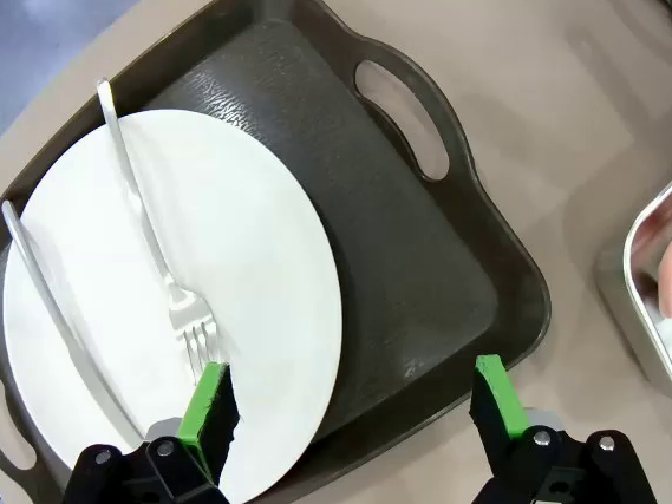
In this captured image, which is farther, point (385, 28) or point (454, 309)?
point (385, 28)

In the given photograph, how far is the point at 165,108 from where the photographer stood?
0.27m

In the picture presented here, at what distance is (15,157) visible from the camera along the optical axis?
0.974 ft

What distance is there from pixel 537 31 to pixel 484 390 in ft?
0.82

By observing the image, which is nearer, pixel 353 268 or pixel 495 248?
pixel 495 248

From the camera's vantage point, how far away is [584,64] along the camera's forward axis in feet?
0.78

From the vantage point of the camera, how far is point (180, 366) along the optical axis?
24.1cm

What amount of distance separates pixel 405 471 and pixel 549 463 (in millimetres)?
167

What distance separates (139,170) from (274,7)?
0.460 feet

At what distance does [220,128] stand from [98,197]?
0.321 ft

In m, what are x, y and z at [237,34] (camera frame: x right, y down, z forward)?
(-0.068, -0.149, 0.265)

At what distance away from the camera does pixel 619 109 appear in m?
0.23

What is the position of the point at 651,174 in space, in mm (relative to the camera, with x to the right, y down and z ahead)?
(205, -51, 223)

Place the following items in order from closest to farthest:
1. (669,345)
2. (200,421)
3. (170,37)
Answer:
(200,421), (669,345), (170,37)

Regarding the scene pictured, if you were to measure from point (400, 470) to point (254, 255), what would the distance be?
15.1 centimetres

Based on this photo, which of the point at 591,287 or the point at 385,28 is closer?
the point at 591,287

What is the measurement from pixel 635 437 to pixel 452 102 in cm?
24.4

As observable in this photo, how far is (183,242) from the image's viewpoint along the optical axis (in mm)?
245

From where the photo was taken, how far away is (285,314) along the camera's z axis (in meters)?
0.23

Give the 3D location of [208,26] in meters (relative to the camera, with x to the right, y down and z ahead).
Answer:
(-0.086, -0.151, 0.252)

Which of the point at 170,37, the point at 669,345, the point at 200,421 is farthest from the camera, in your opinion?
the point at 170,37

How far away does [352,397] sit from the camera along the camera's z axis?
232mm

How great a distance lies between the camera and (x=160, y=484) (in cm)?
8.7
